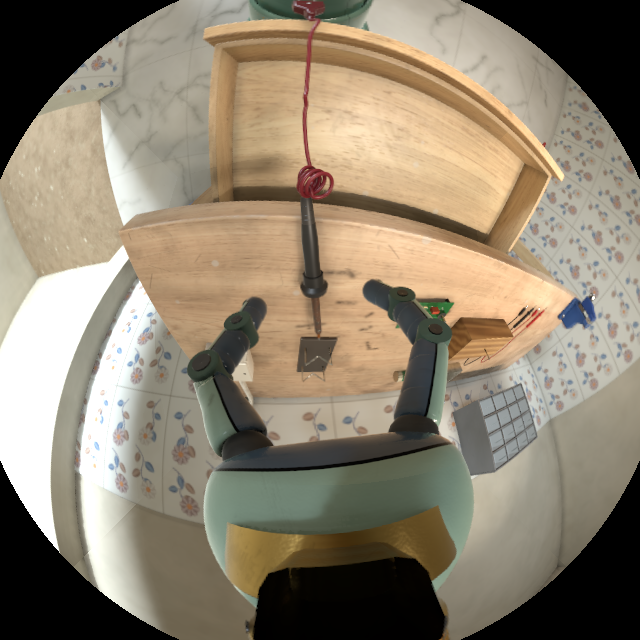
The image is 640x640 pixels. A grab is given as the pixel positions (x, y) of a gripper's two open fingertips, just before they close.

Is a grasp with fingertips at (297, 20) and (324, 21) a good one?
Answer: No

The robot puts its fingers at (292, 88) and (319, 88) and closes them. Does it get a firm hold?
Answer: Yes

